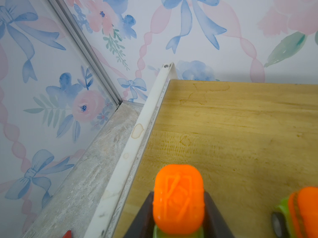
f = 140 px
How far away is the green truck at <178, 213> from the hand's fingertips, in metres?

0.031 m.

